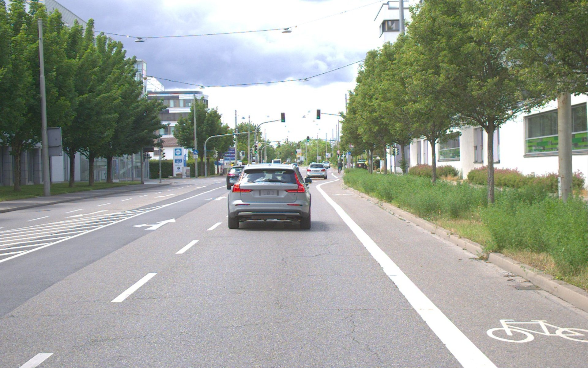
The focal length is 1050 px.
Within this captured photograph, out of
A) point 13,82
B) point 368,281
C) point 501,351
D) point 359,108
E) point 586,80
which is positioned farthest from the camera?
point 359,108

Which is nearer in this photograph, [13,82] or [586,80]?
[586,80]

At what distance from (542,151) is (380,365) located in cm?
4679

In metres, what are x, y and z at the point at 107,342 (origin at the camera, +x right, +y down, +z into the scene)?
(-1.53, 1.33, 8.69)

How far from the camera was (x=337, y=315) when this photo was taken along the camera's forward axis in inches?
399

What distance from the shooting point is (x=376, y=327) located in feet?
31.6

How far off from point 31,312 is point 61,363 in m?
2.96

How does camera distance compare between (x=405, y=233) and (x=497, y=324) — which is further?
(x=405, y=233)

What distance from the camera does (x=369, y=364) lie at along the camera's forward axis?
7831 mm

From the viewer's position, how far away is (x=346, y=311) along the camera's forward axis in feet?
34.8

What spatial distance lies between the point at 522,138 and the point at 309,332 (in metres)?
50.1

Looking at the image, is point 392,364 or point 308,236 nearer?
point 392,364

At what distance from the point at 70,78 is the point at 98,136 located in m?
13.0

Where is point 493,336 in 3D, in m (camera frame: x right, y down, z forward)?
(1.75, 1.35, 9.11)

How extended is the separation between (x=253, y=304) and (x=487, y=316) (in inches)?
95.4

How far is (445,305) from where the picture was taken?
11.1m

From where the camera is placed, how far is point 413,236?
67.8 ft

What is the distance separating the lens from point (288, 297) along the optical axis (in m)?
11.6

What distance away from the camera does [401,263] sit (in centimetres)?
1536

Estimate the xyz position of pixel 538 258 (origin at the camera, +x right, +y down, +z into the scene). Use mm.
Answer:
(3384, 1066, 14383)

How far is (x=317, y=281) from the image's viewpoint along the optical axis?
13178 millimetres

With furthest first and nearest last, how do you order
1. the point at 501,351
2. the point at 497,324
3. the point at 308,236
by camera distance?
the point at 308,236
the point at 497,324
the point at 501,351

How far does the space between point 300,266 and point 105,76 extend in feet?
199
